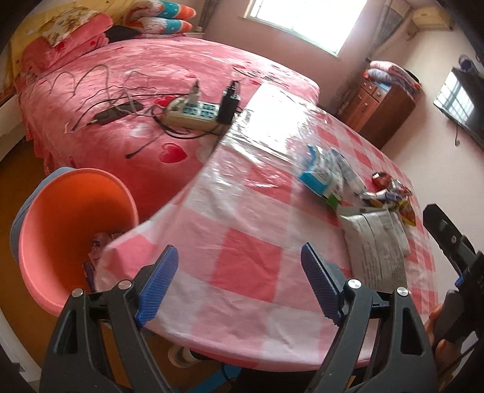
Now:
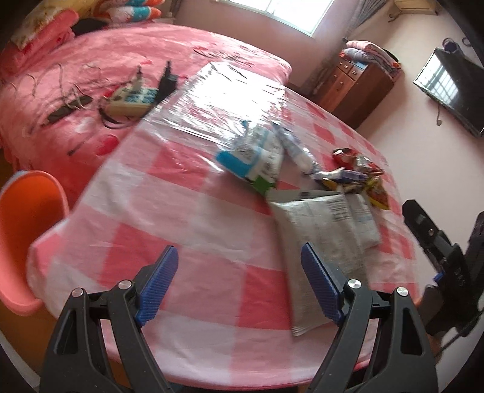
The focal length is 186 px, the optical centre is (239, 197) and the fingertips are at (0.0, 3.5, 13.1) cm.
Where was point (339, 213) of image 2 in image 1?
[387, 225]
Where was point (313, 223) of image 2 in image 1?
[371, 232]
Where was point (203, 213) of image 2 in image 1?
[294, 222]
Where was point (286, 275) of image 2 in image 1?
[352, 273]
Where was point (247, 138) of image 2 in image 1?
[321, 163]
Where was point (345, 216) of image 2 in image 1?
[391, 227]
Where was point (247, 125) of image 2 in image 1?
[316, 151]
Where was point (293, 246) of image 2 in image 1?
[358, 250]
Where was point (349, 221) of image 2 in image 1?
[394, 231]
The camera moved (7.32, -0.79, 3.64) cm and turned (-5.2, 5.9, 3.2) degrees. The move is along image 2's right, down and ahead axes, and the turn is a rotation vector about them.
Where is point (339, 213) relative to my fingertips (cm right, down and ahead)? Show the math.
Same point in image 1: (387, 225)
Lens distortion: too large to triangulate
Depth by eye ~ 16.9 cm
Right of the camera ~ 10.2 cm
Down from the camera ~ 1.6 cm
From the fingertips = (right, down, depth) - fingertips = (10.2, 1.6, 16.9) - (0.0, 3.5, 13.1) = (10.2, -1.9, 3.8) cm
Is that point where the fingertips would close? no
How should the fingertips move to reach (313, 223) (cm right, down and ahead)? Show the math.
Same point in image 1: (371, 232)
Lens distortion: too large to triangulate
Depth by eye ~ 16.3 cm
Right of the camera ~ 6.9 cm
Down from the camera ~ 2.4 cm
From the fingertips = (right, down, depth) - fingertips = (6.9, 2.4, 16.3) - (0.0, 3.5, 13.1) = (6.9, -1.1, 3.2) cm
Is that point where the fingertips would close? no
